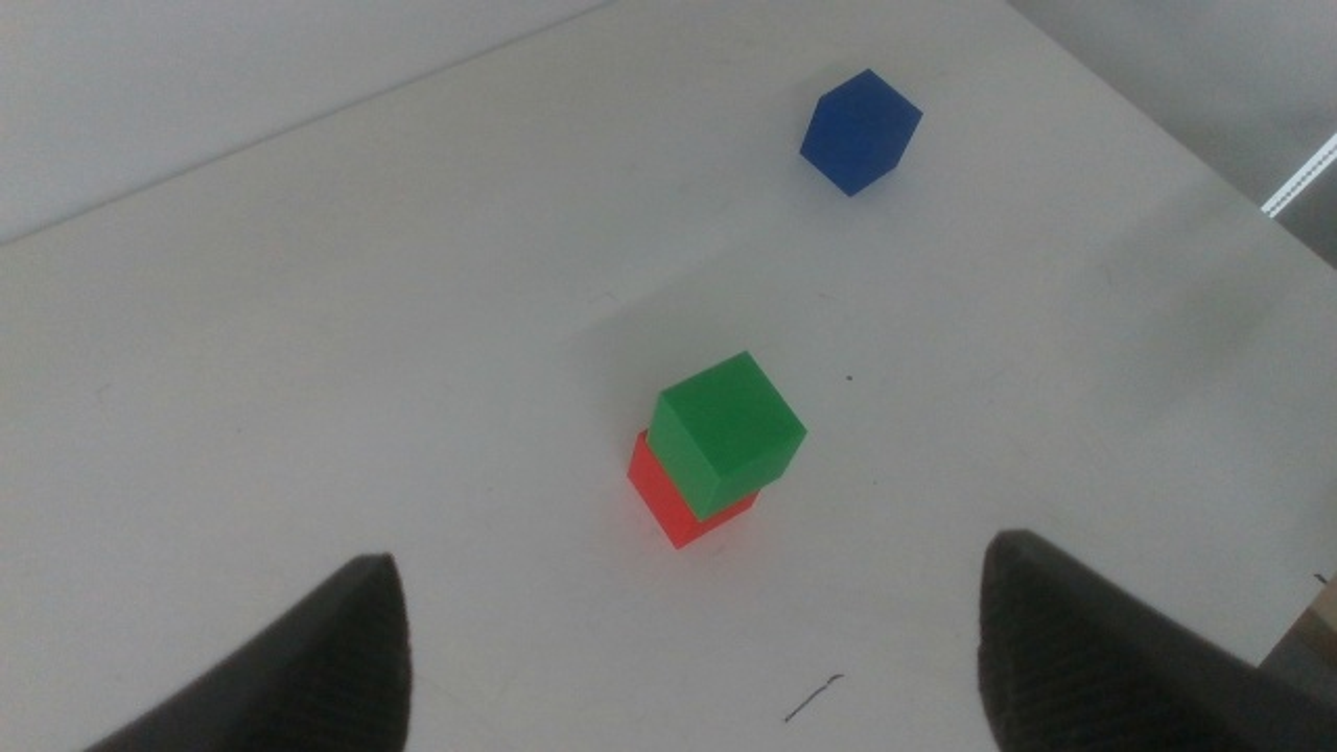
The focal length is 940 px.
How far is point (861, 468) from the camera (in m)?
0.54
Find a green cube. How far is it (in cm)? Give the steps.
Location: (725, 429)
Opposite edges: (667, 470), (780, 395)
Apparent span = sqrt((780 - 667)^2 + (470 - 395)^2) = 136 px
Real span: about 6.6 cm
Distance = focal length * real span / apparent span = 940 * 6.6 / 136 = 45.6 cm
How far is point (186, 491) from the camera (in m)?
0.48
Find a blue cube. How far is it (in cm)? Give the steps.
Location: (865, 118)
Opposite edges: (821, 172), (895, 90)
Apparent span = sqrt((895 - 821)^2 + (172 - 90)^2) = 110 px
Real span: about 7.2 cm
Distance = focal length * real span / apparent span = 940 * 7.2 / 110 = 61.5 cm
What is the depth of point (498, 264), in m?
0.58
